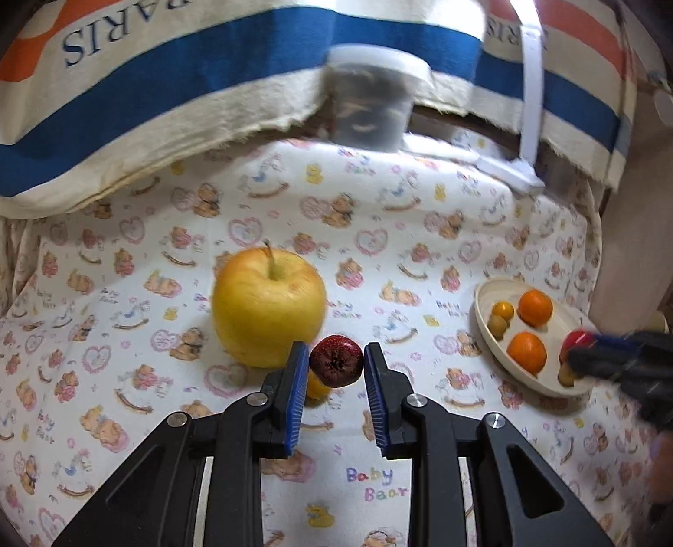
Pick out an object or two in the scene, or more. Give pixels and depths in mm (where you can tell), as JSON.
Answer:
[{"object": "wooden wall", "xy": [633, 234]}, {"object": "big yellow apple", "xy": [269, 307], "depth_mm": 159}, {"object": "striped hanging cloth", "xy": [169, 104], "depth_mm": 145}, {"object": "baby-bear print cloth", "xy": [420, 234], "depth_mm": 284}, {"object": "small dark red fruit", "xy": [336, 360], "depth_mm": 120}]

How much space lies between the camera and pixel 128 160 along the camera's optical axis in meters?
0.151

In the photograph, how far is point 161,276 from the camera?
24.8 centimetres

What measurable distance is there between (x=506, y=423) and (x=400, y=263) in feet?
0.814

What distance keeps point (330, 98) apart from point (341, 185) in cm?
10.1

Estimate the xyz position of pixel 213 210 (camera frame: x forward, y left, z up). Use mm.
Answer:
(239, 122, 63)

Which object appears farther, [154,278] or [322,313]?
[154,278]

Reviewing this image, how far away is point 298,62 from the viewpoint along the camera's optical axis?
6.57 inches

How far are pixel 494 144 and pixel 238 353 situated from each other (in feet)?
1.519

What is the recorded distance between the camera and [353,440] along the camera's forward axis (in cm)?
15.4

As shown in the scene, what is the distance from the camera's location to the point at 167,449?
50 mm

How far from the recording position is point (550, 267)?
327 mm

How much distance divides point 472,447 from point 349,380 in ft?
0.226

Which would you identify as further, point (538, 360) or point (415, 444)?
point (538, 360)

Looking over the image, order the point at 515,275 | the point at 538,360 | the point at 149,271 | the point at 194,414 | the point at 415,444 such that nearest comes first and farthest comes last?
the point at 415,444, the point at 194,414, the point at 538,360, the point at 149,271, the point at 515,275

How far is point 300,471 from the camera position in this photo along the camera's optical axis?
131 millimetres

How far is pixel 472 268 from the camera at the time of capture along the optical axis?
12.58 inches

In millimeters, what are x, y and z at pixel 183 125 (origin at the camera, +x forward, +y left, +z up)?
(157, 117, 115)
